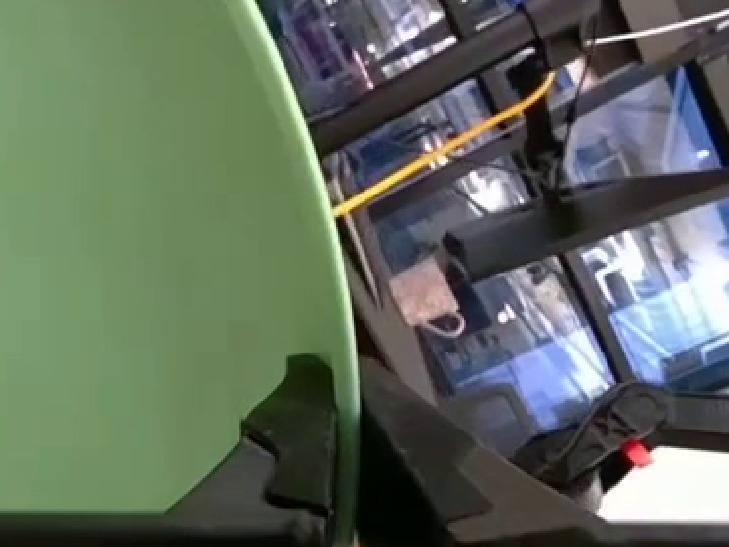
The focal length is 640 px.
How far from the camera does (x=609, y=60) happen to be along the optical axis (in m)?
3.040

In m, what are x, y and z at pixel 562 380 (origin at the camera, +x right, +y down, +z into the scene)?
(0.995, 0.550, 3.490)

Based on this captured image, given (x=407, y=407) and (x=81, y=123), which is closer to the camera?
(x=407, y=407)

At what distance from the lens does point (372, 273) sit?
3.079 feet

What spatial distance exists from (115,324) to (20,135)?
0.046 meters

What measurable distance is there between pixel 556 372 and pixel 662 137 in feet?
4.093

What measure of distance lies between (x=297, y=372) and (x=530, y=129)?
99.4 centimetres

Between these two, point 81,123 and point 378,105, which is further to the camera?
point 378,105

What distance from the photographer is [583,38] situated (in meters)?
0.800

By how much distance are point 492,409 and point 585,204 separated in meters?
1.040

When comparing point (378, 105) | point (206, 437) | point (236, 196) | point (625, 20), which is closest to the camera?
point (236, 196)

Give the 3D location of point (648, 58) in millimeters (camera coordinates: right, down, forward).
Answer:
(1220, -941, 2998)

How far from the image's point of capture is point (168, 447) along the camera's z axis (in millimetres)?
141

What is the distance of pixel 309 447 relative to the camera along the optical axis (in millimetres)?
71

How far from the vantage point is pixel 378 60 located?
3.156 meters

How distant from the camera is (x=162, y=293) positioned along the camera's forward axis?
131mm

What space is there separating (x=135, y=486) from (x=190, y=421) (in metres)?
0.025

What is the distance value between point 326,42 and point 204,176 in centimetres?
323.8

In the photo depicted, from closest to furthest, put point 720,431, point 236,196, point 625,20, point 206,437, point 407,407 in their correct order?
point 407,407
point 236,196
point 206,437
point 720,431
point 625,20

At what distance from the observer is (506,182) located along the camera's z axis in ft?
11.102

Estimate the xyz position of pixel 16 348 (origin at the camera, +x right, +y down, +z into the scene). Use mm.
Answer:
(-84, 18, 143)

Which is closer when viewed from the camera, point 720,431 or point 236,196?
point 236,196

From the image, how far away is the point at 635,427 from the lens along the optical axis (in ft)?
1.750
